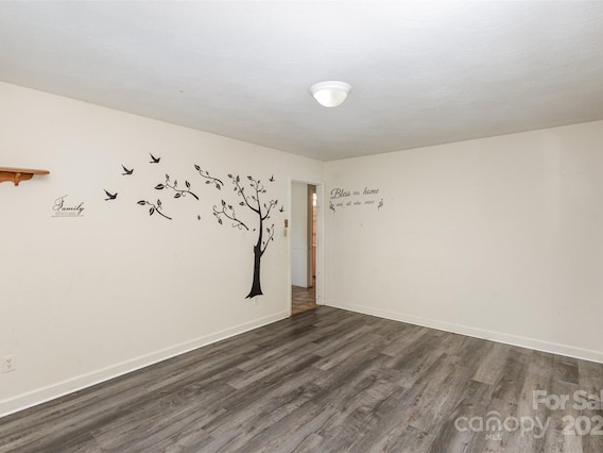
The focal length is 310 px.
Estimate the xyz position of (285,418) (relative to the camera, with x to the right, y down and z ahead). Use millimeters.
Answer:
(-120, 1416, 2296)

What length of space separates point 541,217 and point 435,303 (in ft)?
5.31

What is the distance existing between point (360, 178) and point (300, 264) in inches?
105

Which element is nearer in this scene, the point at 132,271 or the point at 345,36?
the point at 345,36

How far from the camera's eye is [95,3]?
148 centimetres

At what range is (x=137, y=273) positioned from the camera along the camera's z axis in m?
3.09

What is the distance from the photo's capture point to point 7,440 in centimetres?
208

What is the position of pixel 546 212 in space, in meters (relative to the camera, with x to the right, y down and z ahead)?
(2.71, -0.16, 3.42)

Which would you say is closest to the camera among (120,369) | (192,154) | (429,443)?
(429,443)

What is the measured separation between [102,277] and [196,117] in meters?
1.75

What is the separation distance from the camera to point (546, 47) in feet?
5.96

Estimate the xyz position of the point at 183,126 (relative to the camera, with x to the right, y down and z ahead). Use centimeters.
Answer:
(-129, -110, 340)

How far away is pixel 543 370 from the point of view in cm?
300

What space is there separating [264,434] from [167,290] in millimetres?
1830

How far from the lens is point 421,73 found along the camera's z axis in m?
2.15

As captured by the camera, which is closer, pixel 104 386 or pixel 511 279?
pixel 104 386

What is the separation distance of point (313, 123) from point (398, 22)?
1.70 metres

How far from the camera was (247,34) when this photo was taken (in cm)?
171

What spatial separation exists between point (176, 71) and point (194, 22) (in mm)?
615

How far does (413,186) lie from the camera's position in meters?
4.39

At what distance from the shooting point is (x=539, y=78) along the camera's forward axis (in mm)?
2207

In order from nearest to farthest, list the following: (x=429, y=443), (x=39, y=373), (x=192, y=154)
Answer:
1. (x=429, y=443)
2. (x=39, y=373)
3. (x=192, y=154)

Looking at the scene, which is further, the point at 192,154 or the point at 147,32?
the point at 192,154
